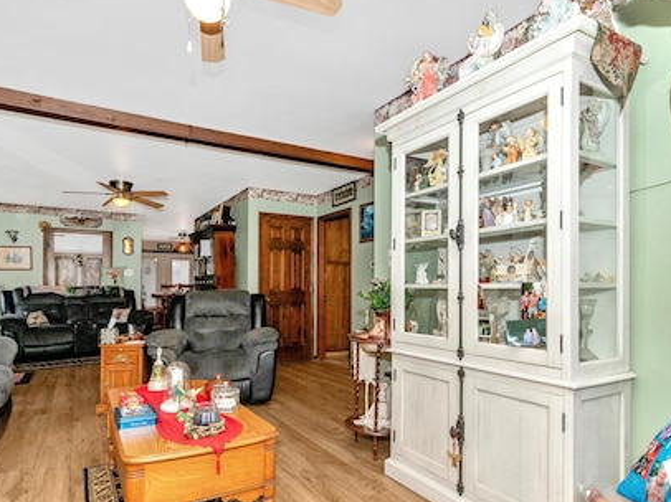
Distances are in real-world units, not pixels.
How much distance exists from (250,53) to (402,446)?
263 cm

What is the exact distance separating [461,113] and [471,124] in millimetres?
93

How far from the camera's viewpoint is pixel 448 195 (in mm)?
2299

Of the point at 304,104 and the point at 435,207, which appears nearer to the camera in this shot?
the point at 435,207

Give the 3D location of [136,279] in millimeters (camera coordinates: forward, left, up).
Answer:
(8418, 4129, -627)

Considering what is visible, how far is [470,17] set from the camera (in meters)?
2.54

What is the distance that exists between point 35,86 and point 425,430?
367 centimetres

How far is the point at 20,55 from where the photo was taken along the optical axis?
273cm

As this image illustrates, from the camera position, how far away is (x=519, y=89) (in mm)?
1996

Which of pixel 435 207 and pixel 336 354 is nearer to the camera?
pixel 435 207

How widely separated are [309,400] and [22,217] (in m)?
6.69

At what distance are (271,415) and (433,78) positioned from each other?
284cm

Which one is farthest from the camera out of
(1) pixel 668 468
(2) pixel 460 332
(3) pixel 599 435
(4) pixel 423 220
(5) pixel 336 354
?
(5) pixel 336 354

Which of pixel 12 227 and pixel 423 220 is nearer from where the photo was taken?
pixel 423 220

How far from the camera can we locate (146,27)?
2.50m

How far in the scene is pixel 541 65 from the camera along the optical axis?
190 cm

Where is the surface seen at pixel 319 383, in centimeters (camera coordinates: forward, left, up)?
(476, 20, -155)

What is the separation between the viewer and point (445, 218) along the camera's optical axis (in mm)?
2431

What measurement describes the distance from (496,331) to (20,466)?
289 centimetres

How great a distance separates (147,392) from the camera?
7.74 ft

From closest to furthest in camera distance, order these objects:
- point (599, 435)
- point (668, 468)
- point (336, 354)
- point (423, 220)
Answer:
1. point (668, 468)
2. point (599, 435)
3. point (423, 220)
4. point (336, 354)

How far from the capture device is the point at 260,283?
20.1 feet

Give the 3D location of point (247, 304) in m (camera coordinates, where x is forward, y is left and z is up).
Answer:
(4.42, 0.96, -0.59)
